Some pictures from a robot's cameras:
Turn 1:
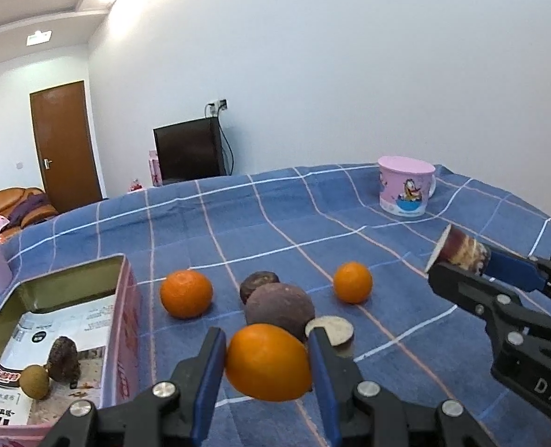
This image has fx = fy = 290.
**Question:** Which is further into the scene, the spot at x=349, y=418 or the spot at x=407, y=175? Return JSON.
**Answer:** {"value": "spot at x=407, y=175"}

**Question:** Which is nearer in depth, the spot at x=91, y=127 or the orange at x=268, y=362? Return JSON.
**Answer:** {"value": "orange at x=268, y=362"}

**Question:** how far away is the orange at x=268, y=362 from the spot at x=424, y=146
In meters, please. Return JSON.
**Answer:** {"value_m": 1.137}

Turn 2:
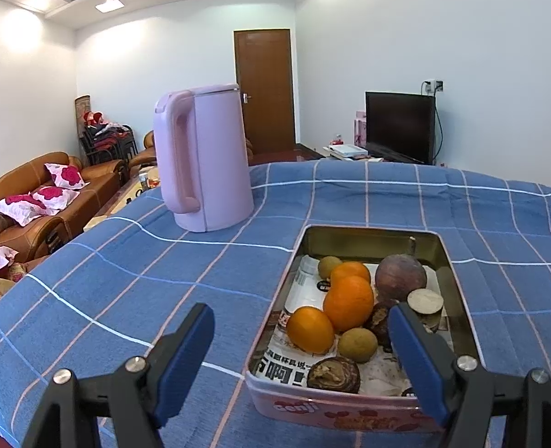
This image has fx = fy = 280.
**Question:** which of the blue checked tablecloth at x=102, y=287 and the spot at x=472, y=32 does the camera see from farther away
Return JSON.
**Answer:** {"value": "spot at x=472, y=32"}

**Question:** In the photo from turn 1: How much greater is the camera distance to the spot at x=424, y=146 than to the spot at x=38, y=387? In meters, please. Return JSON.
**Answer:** {"value_m": 0.872}

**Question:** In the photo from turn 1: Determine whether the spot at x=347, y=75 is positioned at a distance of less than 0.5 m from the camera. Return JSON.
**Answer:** {"value": false}

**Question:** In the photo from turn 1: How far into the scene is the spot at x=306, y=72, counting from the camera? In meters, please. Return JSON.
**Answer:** {"value_m": 1.237}

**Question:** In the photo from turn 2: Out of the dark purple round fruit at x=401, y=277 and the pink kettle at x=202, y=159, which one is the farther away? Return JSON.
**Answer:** {"value": "pink kettle"}

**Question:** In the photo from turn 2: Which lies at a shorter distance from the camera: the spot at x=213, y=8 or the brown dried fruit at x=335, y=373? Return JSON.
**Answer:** {"value": "brown dried fruit at x=335, y=373"}

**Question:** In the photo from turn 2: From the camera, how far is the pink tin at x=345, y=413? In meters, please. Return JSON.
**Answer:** {"value_m": 0.128}

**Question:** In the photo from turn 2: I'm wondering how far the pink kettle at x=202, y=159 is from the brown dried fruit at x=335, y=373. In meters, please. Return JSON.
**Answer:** {"value_m": 0.316}

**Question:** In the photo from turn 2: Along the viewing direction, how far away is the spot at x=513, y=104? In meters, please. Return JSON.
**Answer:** {"value_m": 0.879}

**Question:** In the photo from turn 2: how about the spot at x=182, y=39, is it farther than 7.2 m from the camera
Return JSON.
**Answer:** {"value": false}

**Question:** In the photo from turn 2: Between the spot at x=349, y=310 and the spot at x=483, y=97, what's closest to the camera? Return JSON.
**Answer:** {"value": "spot at x=349, y=310"}

